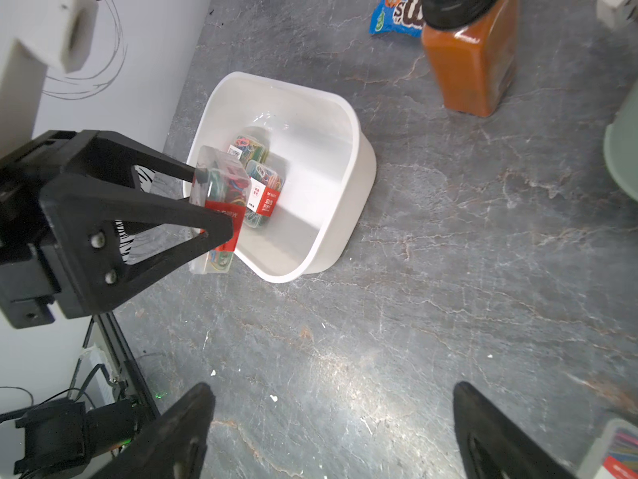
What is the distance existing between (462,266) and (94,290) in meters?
0.24

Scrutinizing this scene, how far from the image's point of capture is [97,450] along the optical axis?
1.365 feet

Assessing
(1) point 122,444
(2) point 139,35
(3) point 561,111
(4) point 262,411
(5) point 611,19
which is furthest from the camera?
(2) point 139,35

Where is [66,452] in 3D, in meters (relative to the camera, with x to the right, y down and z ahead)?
(-0.343, 0.271, 0.385)

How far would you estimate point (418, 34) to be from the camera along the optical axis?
0.25 metres

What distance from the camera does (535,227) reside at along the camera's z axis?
18.4 cm

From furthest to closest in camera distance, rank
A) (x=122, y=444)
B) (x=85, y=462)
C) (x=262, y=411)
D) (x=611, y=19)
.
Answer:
(x=122, y=444) > (x=85, y=462) > (x=262, y=411) > (x=611, y=19)

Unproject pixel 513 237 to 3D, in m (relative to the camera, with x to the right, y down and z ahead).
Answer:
(0.145, -0.002, 0.191)

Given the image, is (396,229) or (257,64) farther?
(257,64)

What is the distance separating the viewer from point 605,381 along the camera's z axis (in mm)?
154

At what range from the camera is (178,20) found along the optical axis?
54.4 cm

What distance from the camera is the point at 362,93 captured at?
0.941ft

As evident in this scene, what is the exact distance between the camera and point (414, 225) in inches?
9.29

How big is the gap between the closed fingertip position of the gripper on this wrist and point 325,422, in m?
0.21

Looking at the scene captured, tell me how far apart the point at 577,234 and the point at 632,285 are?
0.04m

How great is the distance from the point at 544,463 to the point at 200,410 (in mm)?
94

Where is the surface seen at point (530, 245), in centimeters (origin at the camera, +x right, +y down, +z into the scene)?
(15.3, 0.4, 18.4)

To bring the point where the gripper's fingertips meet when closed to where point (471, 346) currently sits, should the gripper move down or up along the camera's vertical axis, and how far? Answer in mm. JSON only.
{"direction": "down", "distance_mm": 26}

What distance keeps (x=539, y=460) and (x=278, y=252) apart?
279 millimetres

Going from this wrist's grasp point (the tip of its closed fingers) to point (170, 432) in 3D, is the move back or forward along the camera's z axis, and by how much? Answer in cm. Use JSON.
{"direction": "back", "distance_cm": 2.3}

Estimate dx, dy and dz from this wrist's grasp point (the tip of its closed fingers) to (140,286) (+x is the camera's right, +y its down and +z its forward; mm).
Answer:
(-103, -26, 58)

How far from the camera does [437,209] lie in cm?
22.6

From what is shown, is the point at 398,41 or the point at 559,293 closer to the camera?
the point at 559,293

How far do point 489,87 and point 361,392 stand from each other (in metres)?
0.25

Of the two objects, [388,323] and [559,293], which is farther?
[388,323]

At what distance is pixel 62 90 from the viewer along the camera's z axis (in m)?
0.49

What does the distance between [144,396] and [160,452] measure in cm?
52.0
